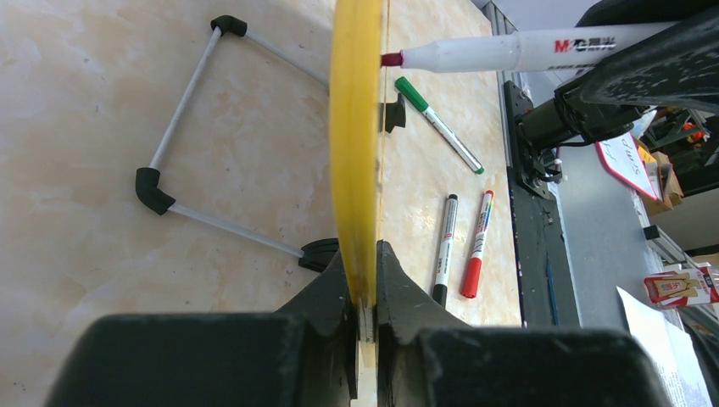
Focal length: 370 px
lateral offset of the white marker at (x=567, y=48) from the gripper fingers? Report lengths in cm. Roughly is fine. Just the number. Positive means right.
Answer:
+5
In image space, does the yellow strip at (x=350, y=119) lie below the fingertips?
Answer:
no
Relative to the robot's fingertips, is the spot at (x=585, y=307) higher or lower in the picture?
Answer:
lower
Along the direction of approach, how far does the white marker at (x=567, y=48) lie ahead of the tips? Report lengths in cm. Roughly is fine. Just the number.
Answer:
1
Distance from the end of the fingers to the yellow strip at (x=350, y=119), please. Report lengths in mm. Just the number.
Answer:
94
